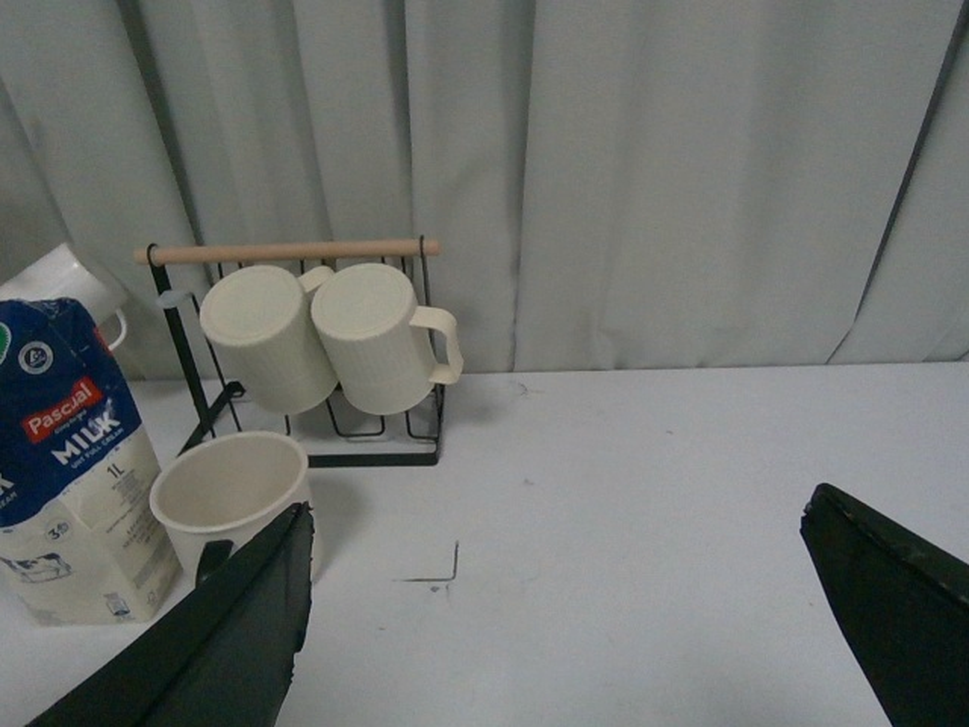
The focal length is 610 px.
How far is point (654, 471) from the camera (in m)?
0.51
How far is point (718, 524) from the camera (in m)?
0.45
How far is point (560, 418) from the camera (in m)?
0.57
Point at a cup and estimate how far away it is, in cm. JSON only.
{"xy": [371, 324], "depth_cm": 42.0}
